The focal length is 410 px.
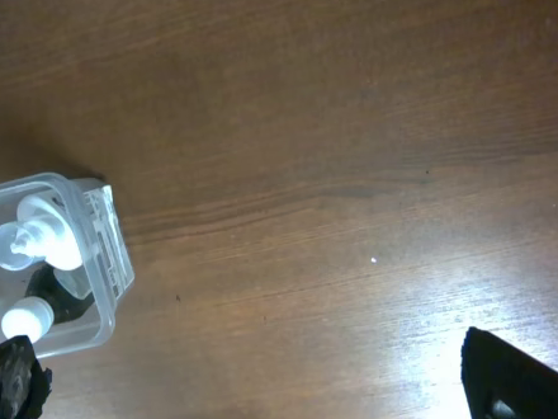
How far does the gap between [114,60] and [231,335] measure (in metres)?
0.28

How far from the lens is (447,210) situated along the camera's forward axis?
386 millimetres

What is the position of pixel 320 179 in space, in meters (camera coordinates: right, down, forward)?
(0.036, -0.027, 0.378)

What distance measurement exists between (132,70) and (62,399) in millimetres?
341

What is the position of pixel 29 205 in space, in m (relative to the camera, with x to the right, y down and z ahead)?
(-0.176, -0.003, 0.273)

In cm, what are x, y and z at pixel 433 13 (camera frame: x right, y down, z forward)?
(12.8, -16.5, 35.9)

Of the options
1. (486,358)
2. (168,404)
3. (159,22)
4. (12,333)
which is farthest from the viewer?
(168,404)

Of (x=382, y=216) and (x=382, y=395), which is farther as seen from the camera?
(x=382, y=395)

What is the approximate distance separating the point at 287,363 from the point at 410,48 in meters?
0.31

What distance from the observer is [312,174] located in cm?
37.7

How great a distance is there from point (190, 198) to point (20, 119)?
0.18 metres

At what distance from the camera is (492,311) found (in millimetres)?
403

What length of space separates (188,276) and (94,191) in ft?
0.39

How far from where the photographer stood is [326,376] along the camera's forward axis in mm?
409

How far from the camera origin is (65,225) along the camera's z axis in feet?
0.90

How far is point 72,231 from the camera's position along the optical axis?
27.7cm

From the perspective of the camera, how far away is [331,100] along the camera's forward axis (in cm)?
36.7

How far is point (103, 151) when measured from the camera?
1.203ft

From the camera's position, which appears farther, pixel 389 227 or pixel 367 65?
pixel 389 227

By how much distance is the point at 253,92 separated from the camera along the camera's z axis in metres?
0.36

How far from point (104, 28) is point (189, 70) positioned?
8.5cm

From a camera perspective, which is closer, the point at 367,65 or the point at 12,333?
the point at 12,333

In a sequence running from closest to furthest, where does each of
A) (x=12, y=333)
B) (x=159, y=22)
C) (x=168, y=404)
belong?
(x=12, y=333) < (x=159, y=22) < (x=168, y=404)
